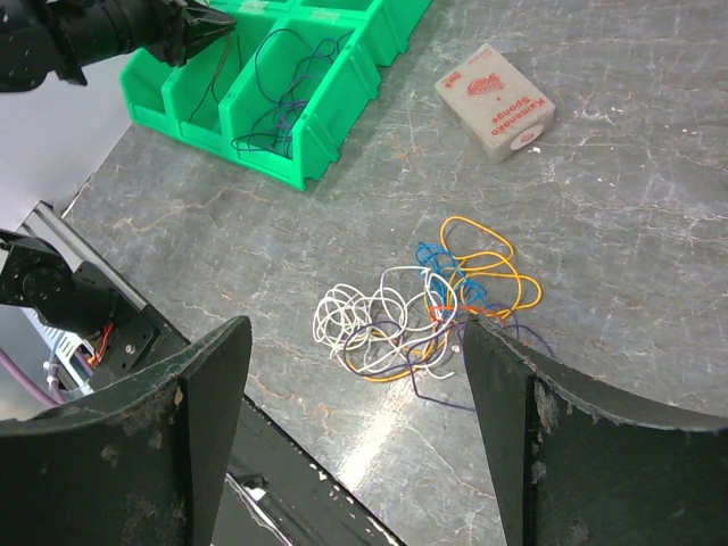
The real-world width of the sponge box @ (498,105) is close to 3 in.
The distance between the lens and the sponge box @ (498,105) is 16 in.
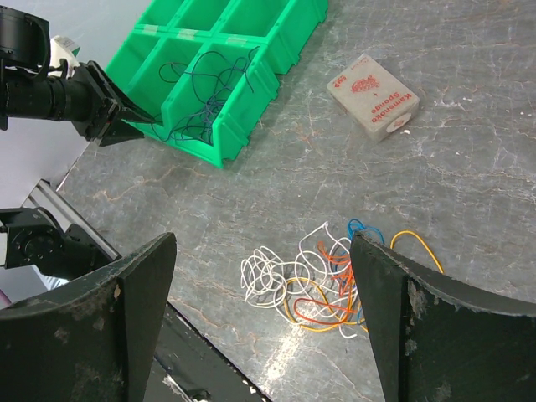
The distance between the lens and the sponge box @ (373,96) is 16 in.
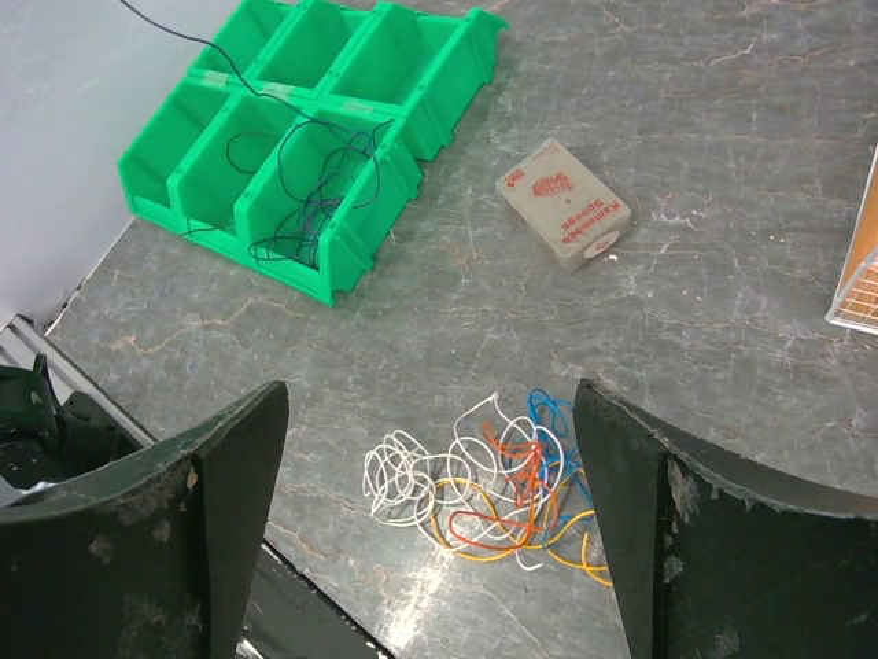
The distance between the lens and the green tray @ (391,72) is 24 in.
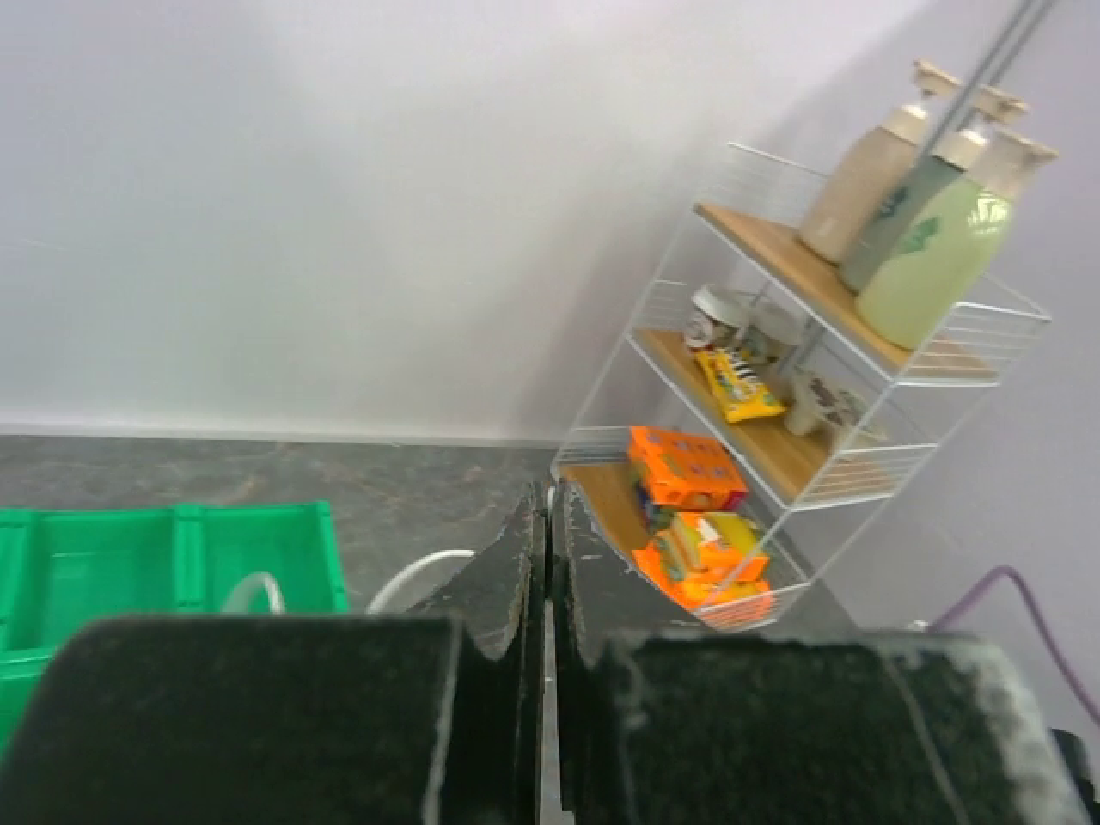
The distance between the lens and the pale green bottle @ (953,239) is 22 in.
